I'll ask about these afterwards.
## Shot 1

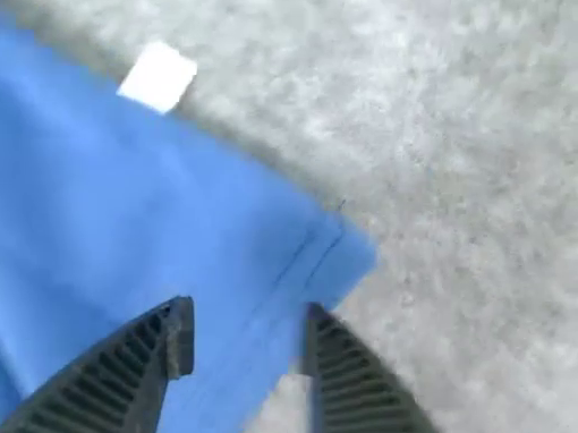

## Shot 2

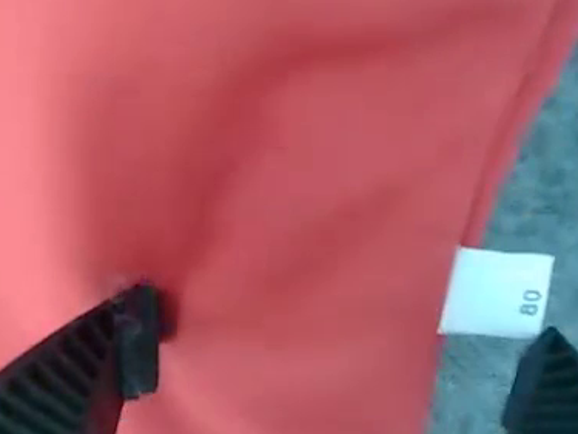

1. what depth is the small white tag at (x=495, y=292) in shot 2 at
It's roughly 5.2 inches from the lens.
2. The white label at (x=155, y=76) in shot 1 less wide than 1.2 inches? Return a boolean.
True
